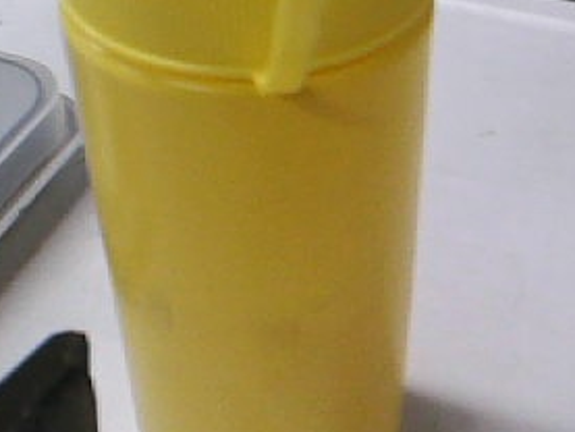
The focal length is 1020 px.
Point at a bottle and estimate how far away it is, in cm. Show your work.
Pixel: (243, 171)
Opposite edges: (84, 113), (424, 113)
Size in the image = 424 − 84 = 340 px
Real size ≈ 5.6 cm
Depth = focal length × real size ÷ size in the image = 1020 × 5.6 ÷ 340 = 16.8 cm
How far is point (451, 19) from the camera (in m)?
0.425
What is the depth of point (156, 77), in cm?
15.1
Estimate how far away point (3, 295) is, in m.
0.300
